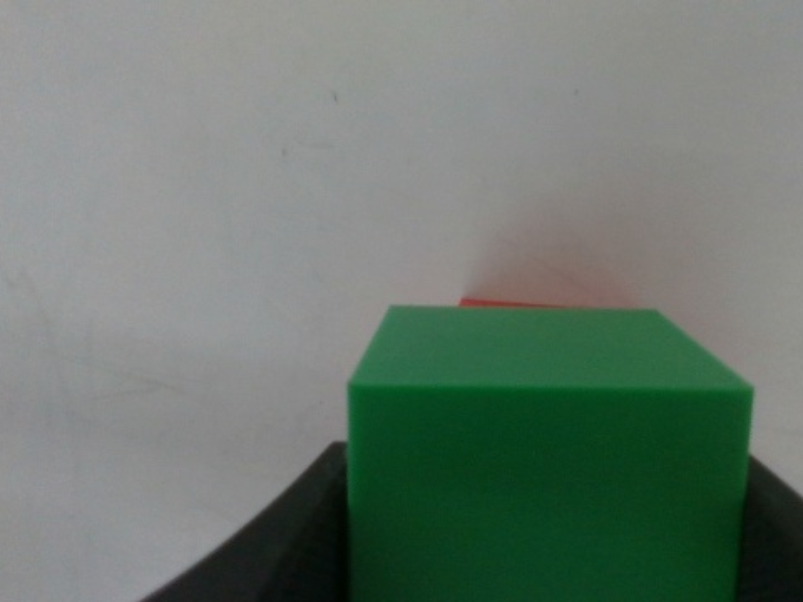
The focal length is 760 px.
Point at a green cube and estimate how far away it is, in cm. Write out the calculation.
Pixel: (551, 420)
Edges: (348, 454), (746, 454)
Size in pixels = 746 − 348 = 398 px
Real size ≈ 5.6 cm
Distance from the camera = focal length × real size / size in pixels = 760 × 5.6 / 398 = 10.7 cm
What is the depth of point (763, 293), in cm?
21.0
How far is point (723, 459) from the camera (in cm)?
10.8
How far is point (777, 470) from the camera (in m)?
0.22
